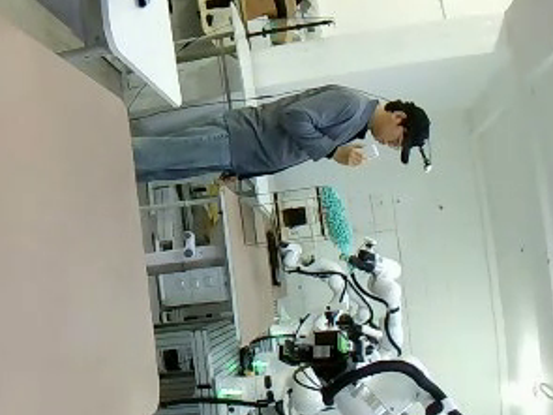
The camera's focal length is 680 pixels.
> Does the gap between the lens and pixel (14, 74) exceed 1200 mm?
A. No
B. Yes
A
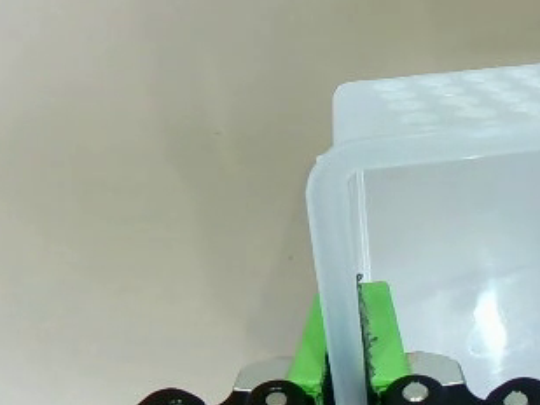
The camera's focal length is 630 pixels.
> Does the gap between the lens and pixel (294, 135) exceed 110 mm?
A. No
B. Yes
B
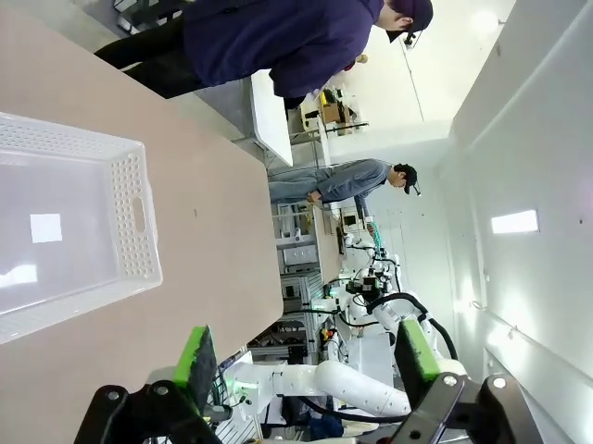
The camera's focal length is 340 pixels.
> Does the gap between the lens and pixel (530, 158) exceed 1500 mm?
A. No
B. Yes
B
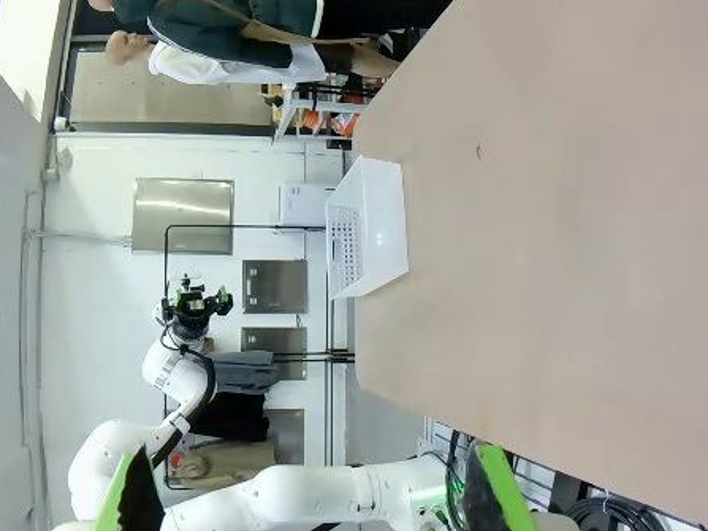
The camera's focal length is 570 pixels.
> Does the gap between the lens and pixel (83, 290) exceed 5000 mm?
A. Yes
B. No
B
